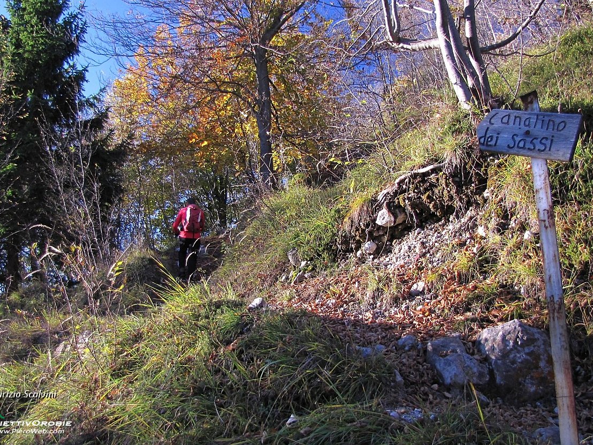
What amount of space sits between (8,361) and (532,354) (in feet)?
18.1

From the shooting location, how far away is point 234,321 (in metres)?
3.91

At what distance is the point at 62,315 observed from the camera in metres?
5.85

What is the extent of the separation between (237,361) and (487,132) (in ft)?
7.97

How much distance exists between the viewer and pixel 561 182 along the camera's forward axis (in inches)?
161

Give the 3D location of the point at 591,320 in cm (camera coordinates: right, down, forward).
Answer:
(225, 75, 335)

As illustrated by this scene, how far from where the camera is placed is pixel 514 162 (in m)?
4.43

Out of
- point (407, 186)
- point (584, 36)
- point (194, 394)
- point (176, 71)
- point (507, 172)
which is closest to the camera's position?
point (194, 394)

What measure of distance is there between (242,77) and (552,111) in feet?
27.0

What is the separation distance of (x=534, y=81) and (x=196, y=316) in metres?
5.58

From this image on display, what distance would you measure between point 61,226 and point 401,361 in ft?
31.6

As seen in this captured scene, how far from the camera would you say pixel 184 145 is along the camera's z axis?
46.0 ft

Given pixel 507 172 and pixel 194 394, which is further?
pixel 507 172

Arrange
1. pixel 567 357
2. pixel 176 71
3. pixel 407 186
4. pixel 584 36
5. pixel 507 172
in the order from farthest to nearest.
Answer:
pixel 176 71, pixel 584 36, pixel 407 186, pixel 507 172, pixel 567 357

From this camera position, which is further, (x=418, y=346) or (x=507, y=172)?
(x=507, y=172)

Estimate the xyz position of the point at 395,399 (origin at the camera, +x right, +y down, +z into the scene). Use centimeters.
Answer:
(69, 123, 309)

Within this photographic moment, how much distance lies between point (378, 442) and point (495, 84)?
5370 millimetres

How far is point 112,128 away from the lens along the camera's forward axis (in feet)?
39.9

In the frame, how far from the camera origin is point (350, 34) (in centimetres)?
769

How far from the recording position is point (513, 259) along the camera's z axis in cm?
397

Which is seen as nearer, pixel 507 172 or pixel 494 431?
pixel 494 431

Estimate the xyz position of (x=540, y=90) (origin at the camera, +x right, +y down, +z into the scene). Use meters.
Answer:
(3.27, -1.77, 5.89)

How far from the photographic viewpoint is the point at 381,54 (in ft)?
26.2
